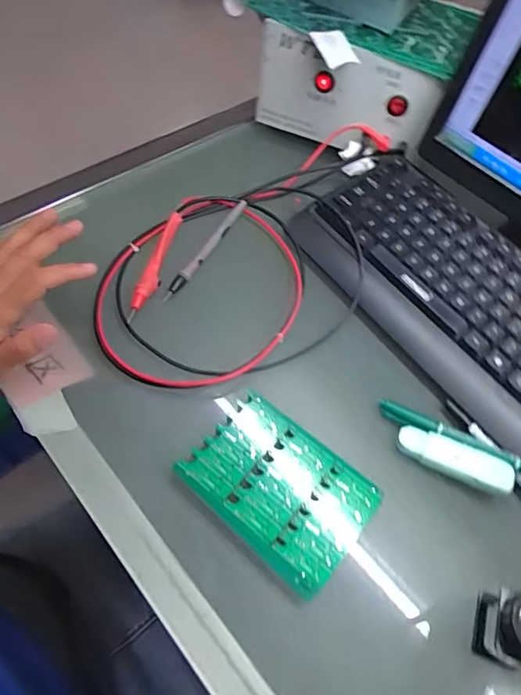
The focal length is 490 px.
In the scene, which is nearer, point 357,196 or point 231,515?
point 231,515

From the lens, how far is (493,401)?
1.330 feet

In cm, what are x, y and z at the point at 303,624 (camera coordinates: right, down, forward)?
(3.0, 19.1, 33.6)

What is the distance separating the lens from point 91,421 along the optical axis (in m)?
0.384

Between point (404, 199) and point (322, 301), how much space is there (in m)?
0.146

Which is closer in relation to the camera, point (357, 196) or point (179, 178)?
point (357, 196)

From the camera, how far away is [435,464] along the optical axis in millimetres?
381

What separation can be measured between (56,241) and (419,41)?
42.0 centimetres

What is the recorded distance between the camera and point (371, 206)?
0.494 metres

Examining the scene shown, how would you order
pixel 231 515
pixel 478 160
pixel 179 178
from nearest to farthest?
pixel 231 515 < pixel 478 160 < pixel 179 178

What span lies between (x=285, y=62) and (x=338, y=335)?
31.2cm

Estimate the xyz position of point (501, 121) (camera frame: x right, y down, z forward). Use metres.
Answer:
(0.219, -0.205, 0.442)

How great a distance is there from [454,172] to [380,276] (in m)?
0.158

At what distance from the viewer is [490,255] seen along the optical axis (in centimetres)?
46.4

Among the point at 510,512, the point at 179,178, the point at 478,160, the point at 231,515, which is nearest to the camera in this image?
the point at 231,515

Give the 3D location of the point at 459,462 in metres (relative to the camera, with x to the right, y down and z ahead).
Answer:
(0.153, 0.088, 0.374)

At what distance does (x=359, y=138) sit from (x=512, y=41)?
17.2cm

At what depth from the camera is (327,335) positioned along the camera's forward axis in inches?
17.45

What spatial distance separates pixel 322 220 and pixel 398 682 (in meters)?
0.396

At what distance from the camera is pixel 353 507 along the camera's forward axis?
353mm

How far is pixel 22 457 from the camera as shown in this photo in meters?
1.005

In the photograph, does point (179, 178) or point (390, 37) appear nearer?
point (390, 37)

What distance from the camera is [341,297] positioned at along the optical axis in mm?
460
